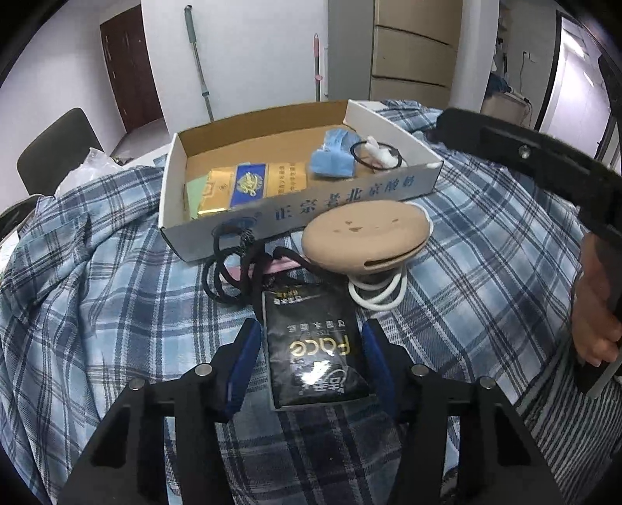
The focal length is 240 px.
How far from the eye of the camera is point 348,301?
124 millimetres

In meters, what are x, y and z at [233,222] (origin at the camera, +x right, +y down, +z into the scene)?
(-0.050, -0.026, 0.148)

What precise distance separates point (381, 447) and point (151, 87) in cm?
407.8

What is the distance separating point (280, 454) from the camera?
9.1cm

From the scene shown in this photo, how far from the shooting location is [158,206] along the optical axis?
0.205 meters

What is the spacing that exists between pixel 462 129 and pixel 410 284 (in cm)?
10.8

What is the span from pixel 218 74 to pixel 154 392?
1.353 m

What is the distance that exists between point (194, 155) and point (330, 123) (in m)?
0.191

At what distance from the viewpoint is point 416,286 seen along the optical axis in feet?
0.499

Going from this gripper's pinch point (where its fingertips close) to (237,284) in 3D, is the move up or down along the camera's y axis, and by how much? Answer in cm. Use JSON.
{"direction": "up", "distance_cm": 2.2}

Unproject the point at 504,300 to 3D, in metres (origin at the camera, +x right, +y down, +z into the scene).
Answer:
(0.152, 0.030, 0.140)

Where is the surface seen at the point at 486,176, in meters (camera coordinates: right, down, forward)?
(0.236, -0.115, 0.241)

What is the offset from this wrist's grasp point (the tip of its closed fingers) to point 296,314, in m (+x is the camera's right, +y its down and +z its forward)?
(-0.007, -0.009, -0.014)

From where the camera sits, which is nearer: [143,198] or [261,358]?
[261,358]

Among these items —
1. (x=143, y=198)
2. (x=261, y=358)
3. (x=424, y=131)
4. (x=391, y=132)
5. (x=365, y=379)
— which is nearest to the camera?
(x=365, y=379)

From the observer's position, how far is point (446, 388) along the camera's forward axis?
6.5 cm

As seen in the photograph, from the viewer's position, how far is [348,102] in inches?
10.91

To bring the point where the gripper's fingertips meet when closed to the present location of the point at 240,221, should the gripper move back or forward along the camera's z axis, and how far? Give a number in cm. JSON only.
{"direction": "forward", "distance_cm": 2.0}

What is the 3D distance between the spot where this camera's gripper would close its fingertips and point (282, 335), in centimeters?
2.4

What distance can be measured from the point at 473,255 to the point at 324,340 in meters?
0.149

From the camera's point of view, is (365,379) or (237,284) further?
(237,284)

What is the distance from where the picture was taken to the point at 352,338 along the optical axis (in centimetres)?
11.1

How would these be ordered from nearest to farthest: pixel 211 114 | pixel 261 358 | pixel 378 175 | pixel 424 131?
pixel 261 358 → pixel 378 175 → pixel 424 131 → pixel 211 114

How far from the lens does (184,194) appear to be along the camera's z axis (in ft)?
0.671

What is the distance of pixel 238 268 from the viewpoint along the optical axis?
14.3 cm

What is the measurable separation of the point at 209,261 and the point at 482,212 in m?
0.255
